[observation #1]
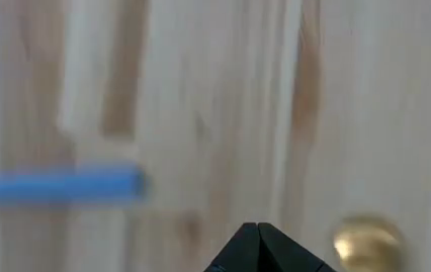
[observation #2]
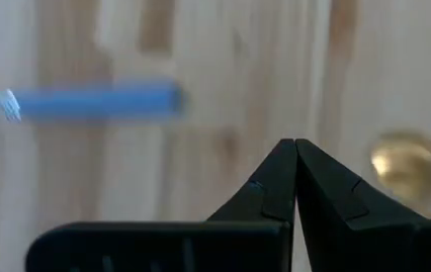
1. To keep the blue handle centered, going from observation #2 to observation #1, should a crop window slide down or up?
down
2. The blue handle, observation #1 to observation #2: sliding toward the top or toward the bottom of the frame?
toward the top
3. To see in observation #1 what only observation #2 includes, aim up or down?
down
